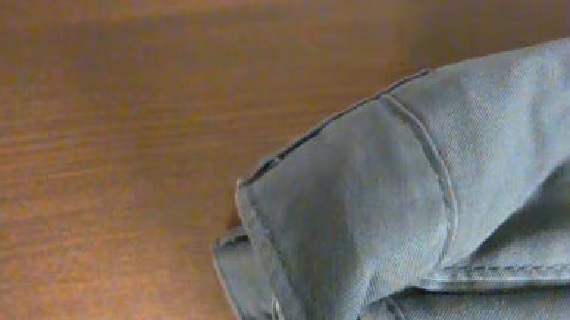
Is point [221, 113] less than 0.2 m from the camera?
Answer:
No
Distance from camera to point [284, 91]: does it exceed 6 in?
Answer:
Yes
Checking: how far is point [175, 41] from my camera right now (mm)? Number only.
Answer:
341
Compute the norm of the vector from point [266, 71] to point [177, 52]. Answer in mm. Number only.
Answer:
63
